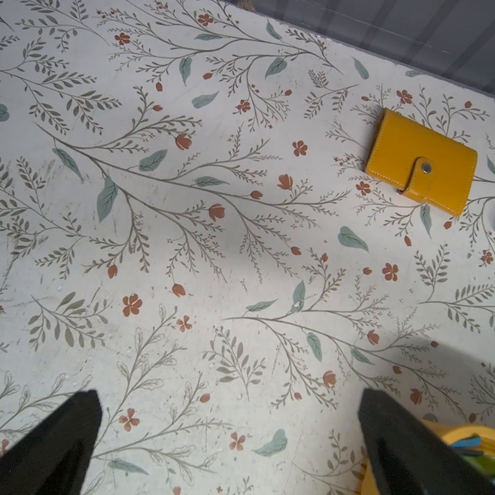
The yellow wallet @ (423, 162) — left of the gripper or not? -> No.
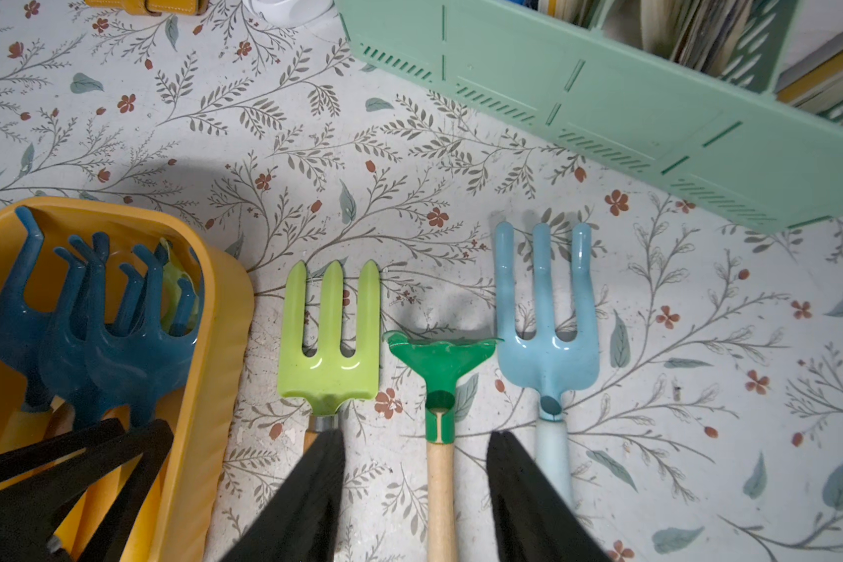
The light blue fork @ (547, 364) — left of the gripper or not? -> No.
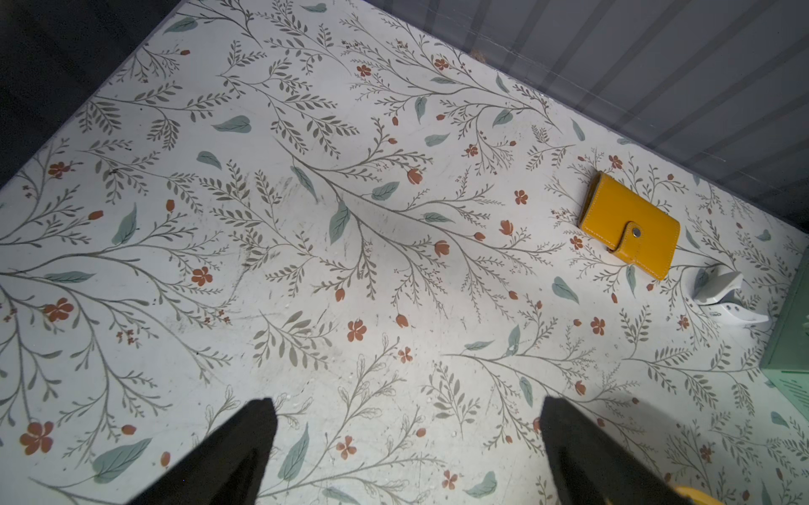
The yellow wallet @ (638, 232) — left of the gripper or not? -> No.
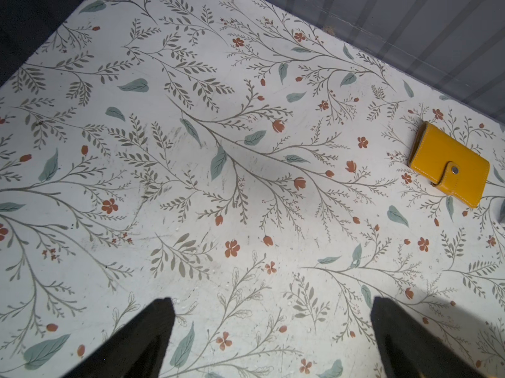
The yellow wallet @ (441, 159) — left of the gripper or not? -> No.
